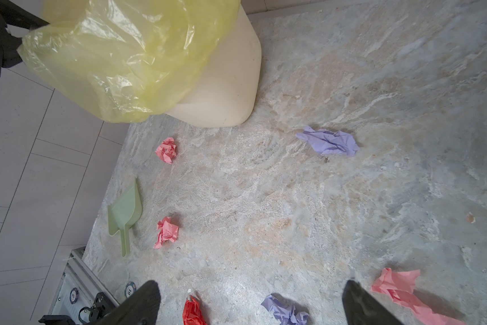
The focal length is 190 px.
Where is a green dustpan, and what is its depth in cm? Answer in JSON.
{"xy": [124, 211], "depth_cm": 53.6}
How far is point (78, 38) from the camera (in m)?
0.167
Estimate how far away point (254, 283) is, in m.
0.330
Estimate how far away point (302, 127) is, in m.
0.343
